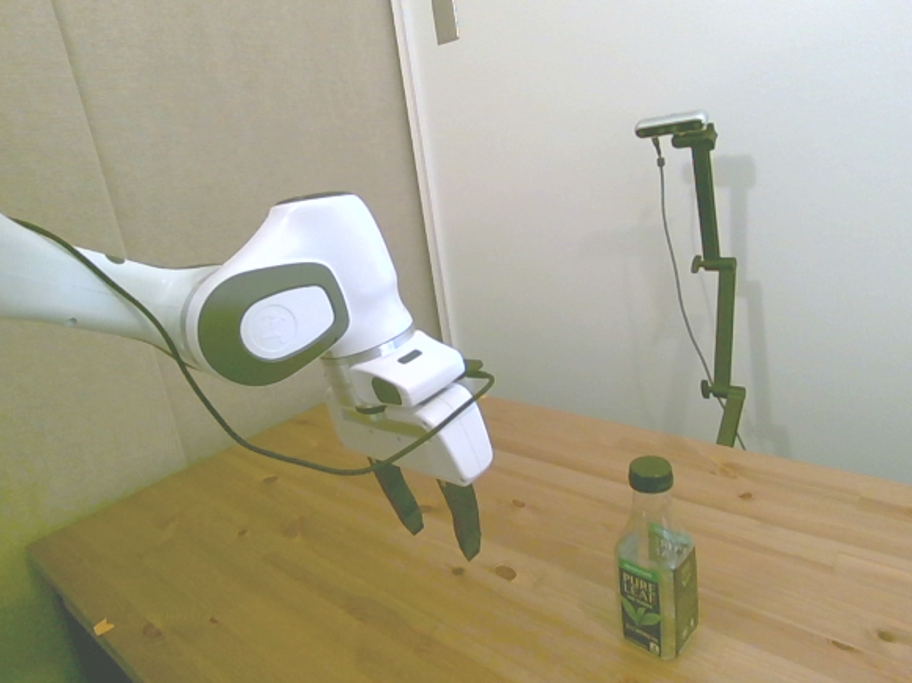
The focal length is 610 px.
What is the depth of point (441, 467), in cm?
50.6
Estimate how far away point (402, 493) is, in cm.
61.2
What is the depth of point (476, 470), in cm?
49.2
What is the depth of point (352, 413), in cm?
59.0
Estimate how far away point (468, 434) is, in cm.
48.8
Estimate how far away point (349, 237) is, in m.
0.485
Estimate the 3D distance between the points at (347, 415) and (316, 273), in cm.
19.5
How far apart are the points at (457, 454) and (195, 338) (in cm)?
21.3
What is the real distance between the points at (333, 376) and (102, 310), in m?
0.184
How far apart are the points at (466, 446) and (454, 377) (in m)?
0.056
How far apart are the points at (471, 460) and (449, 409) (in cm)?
4.6
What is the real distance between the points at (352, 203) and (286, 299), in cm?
10.2
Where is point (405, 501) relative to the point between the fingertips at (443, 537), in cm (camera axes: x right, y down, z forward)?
-3.9, -2.9, 1.9
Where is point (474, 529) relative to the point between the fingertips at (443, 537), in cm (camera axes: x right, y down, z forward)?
3.1, -2.2, -4.0
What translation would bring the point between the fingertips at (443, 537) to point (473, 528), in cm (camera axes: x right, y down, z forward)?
2.9, -2.5, -4.2
